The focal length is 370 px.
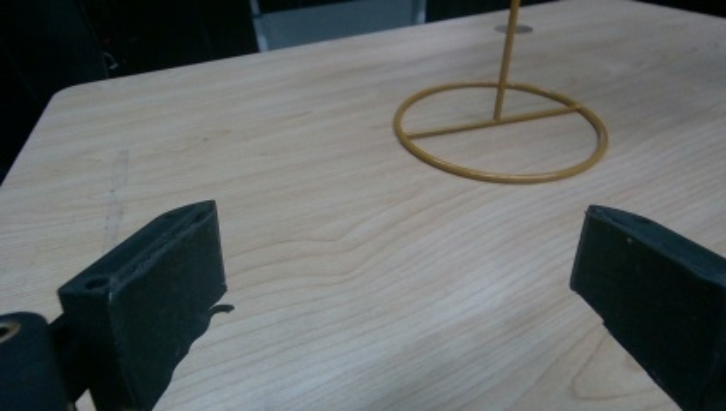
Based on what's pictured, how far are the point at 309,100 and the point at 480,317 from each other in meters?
0.262

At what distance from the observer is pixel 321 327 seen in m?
0.166

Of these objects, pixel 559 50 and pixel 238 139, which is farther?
pixel 559 50

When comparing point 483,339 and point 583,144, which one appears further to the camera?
point 583,144

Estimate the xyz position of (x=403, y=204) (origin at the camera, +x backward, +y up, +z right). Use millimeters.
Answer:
(-228, 1, 24)

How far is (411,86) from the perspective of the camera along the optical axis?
0.364 m

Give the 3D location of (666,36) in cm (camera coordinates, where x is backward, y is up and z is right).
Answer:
(-44.1, 20.2, 36.2)

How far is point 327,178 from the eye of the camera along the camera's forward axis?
0.826 ft

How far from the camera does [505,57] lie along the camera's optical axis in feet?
0.860

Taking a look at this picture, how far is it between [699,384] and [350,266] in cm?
14.4

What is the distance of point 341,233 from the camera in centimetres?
21.0

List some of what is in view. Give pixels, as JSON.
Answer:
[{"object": "flat base ring", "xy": [500, 132]}]

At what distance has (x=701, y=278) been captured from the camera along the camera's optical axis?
0.061 meters

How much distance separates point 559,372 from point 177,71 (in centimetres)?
47.5

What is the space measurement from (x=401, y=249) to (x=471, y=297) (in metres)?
0.044

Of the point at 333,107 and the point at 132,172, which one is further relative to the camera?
the point at 333,107

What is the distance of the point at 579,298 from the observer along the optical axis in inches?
6.67

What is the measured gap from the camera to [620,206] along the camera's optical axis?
21.5 cm
